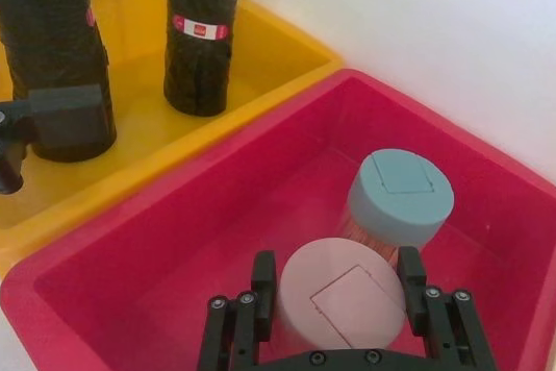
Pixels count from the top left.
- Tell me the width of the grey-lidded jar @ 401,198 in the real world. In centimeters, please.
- roughly 4.4 cm
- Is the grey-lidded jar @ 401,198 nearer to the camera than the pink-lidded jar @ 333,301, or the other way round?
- the pink-lidded jar
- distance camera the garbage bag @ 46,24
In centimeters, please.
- roughly 19.0 cm
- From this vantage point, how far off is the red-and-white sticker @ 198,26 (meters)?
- roughly 0.253 m
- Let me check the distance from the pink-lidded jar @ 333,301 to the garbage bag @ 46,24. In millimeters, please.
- roughly 183 mm
